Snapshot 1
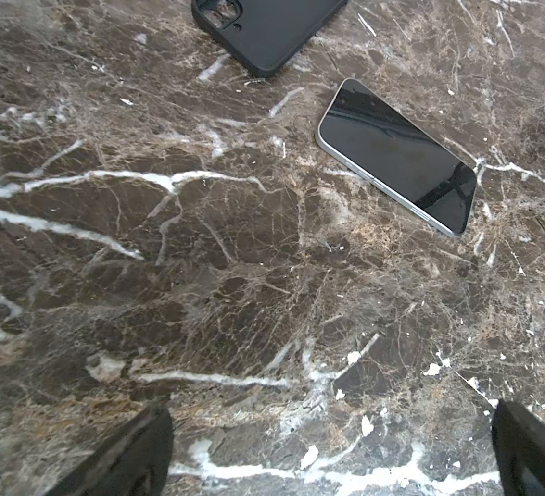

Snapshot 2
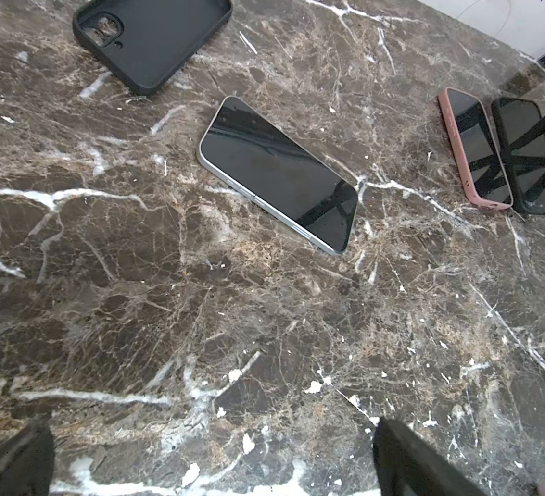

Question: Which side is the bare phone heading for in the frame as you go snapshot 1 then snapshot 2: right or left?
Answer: Left.

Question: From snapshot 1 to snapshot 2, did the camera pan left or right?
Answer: Right.

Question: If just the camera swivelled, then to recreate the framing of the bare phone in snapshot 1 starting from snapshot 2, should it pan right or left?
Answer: Left.

